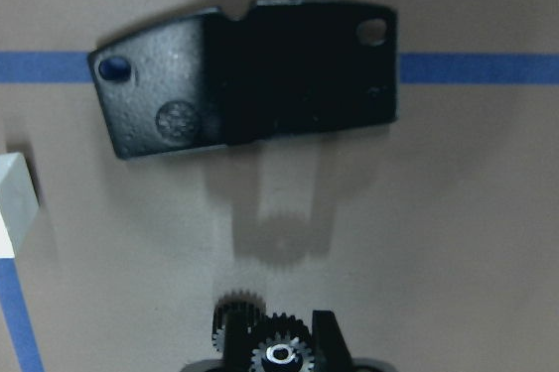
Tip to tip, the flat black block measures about 9 cm.
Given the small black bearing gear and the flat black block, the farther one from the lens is the small black bearing gear.
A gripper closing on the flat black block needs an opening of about 4 cm.
